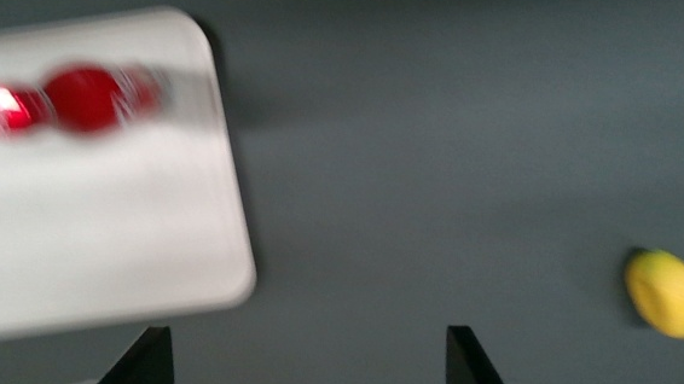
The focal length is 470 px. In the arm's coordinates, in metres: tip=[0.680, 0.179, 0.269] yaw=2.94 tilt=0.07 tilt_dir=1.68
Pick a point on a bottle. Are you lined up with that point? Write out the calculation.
Bottle: at (83, 97)
Going straight down, the gripper lands at: (317, 175)
Gap right in the picture ≈ -0.138 m
Gap up in the picture ≈ 0.077 m
Picture right, in the arm's axes = (cos(yaw), sin(yaw)) = (cos(2.94), sin(2.94)) = (-0.980, 0.200)
Picture up, in the arm's axes = (-sin(yaw), cos(yaw)) = (-0.200, -0.980)
Move = gap right × picture right + gap up × picture up = -0.138 × (-0.980, 0.200) + 0.077 × (-0.200, -0.980) = (0.120, -0.103) m
Target = tip + move = (0.680, 0.179) + (0.120, -0.103) = (0.800, 0.076) m
Length of the move = √(0.120² + (-0.103)²) = 0.158 m
Lined up (within 0.02 m)? 0.158 ≥ 0.02, so no
